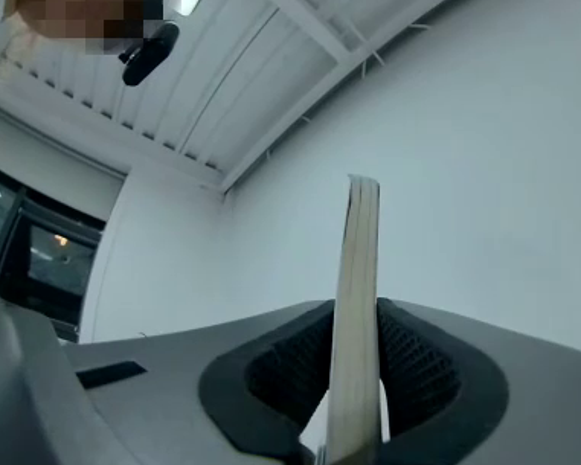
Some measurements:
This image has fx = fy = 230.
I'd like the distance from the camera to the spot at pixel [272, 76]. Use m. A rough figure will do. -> Close to 1.62 metres.
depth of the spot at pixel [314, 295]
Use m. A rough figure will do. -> Looks like 1.19 metres.
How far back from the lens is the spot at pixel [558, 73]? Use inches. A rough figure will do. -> It's 13 inches away.
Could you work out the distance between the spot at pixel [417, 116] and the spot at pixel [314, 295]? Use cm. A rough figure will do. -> Estimated: 104 centimetres.
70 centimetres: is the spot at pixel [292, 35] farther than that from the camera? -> Yes.
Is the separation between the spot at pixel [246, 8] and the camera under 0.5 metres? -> No.
